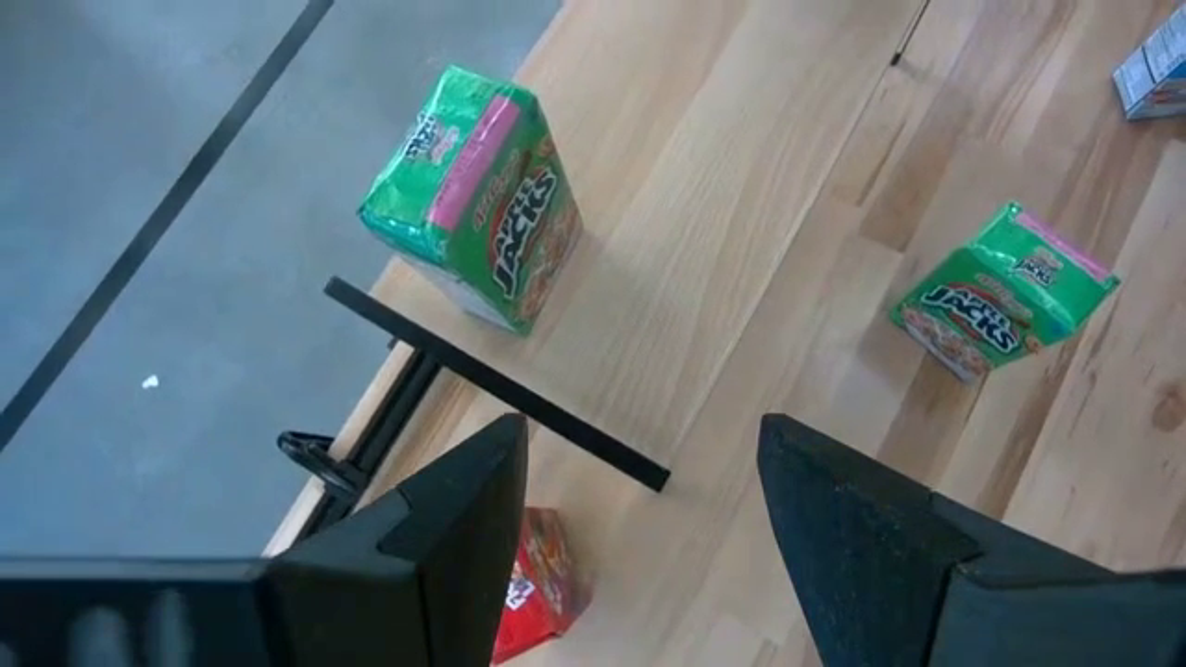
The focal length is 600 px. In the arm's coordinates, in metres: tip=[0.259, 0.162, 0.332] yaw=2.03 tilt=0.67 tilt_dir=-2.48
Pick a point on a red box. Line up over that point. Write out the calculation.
Red box: pixel (545, 604)
Going straight down, the gripper lands at: (690, 508)
Gap right in the image ~ -0.076 m
Gap up in the image ~ -0.053 m
Image right, in the arm's axes = (cos(yaw), sin(yaw)) = (cos(2.03), sin(2.03)) = (-0.443, 0.896)
Image up, in the arm's axes = (-sin(yaw), cos(yaw)) = (-0.896, -0.443)
Move = gap right * image right + gap up * image up = -0.076 * (-0.443, 0.896) + (-0.053) * (-0.896, -0.443) = (0.081, -0.045) m
Goal = tip + move = (0.259, 0.162) + (0.081, -0.045) = (0.340, 0.117) m
Length of the move = sqrt(0.081**2 + (-0.045)**2) = 0.093 m
Lined up to begin with (within 0.02 m)? 0.093 >= 0.02, so no
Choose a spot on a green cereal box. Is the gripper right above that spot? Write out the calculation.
Green cereal box: pixel (1014, 288)
Going straight down, the gripper lands at: (690, 508)
Gap right in the image ~ 0.185 m
Gap up in the image ~ 0.109 m
Image right, in the arm's axes = (cos(yaw), sin(yaw)) = (cos(2.03), sin(2.03)) = (-0.443, 0.896)
Image up, in the arm's axes = (-sin(yaw), cos(yaw)) = (-0.896, -0.443)
Move = gap right * image right + gap up * image up = 0.185 * (-0.443, 0.896) + 0.109 * (-0.896, -0.443) = (-0.180, 0.117) m
Goal = tip + move = (0.259, 0.162) + (-0.180, 0.117) = (0.079, 0.279) m
Length of the move = sqrt((-0.180)**2 + 0.117**2) = 0.215 m
Lined up (within 0.02 m)? 0.215 >= 0.02, so no
